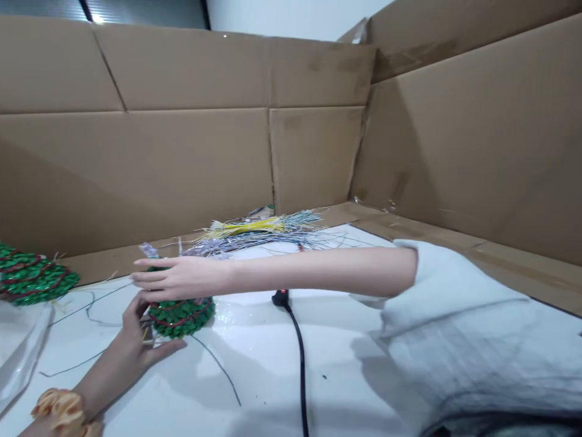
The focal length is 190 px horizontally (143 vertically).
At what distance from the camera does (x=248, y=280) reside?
0.652 ft

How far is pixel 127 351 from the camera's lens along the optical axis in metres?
0.198

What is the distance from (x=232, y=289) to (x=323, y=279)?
0.098 metres

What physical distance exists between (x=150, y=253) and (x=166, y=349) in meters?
0.177

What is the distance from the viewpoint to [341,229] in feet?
2.034

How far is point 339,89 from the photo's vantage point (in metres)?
0.581

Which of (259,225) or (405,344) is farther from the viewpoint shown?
(259,225)

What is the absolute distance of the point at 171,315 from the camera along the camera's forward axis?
0.243 meters

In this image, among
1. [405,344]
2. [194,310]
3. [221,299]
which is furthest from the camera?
[221,299]

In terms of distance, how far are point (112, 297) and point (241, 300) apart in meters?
0.264

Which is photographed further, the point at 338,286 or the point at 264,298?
the point at 264,298

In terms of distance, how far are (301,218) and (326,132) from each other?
37.4 cm

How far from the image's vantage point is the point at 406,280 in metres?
0.206

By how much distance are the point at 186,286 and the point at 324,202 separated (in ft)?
2.267

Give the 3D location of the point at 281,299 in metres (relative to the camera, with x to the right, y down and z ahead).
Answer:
(-0.018, 0.182, 0.324)

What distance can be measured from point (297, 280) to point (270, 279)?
0.090 ft

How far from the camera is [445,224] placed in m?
0.628

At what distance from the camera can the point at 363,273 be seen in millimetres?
204

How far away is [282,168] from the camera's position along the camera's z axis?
2.096 feet

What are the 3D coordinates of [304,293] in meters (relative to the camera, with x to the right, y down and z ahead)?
(0.022, 0.187, 0.365)

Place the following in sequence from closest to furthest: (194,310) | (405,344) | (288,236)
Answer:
(405,344)
(194,310)
(288,236)

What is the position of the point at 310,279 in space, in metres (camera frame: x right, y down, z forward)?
(0.018, 0.084, 0.203)
